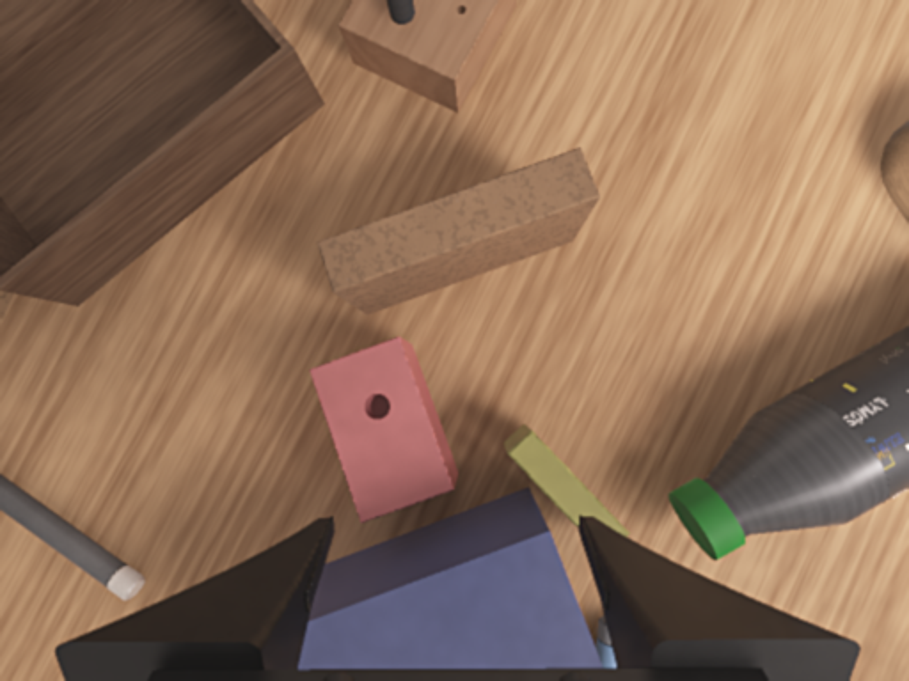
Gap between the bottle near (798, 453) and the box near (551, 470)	1.0 in
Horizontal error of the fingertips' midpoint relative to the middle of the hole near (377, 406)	1.7 in
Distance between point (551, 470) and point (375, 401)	3.1 in
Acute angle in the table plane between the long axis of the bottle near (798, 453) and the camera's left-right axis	30 deg
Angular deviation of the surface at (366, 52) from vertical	0 deg
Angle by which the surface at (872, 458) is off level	1 deg
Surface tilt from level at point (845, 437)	23 deg
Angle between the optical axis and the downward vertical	6 deg
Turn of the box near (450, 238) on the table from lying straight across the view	19 deg
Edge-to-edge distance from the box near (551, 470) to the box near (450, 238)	2.9 in
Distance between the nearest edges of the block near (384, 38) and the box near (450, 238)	2.4 in
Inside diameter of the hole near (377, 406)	0.4 in
